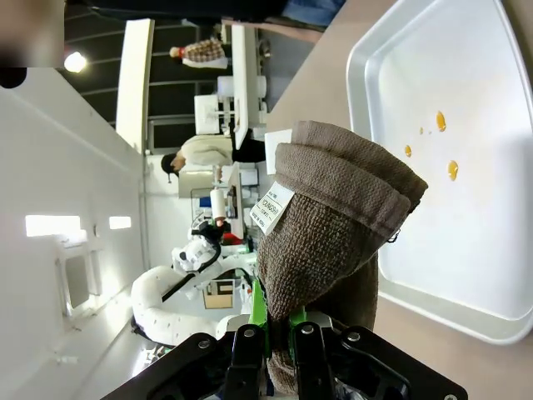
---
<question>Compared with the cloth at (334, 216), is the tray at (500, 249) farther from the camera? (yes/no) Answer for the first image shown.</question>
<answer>Yes</answer>
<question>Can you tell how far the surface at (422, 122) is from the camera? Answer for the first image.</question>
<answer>Depth: 30.8 centimetres.</answer>
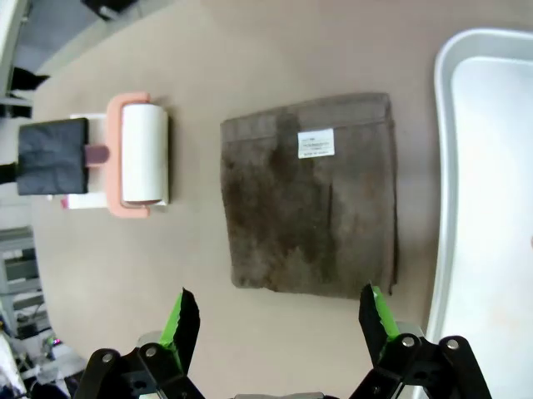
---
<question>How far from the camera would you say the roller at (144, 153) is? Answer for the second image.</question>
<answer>Maybe 29.1 centimetres.</answer>
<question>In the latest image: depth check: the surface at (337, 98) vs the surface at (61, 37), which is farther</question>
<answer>The surface at (61, 37) is farther.</answer>
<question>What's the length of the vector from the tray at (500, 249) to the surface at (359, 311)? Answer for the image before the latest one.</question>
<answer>approx 18.4 centimetres</answer>
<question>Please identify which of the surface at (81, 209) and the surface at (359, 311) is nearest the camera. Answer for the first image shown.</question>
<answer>The surface at (359, 311), by the look of it.</answer>
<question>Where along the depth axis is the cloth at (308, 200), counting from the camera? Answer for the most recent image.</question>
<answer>Depth: 25.4 centimetres.</answer>
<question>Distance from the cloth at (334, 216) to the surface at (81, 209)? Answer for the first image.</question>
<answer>~351.2 centimetres</answer>
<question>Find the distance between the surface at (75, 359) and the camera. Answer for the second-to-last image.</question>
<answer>206.0 centimetres or so.</answer>
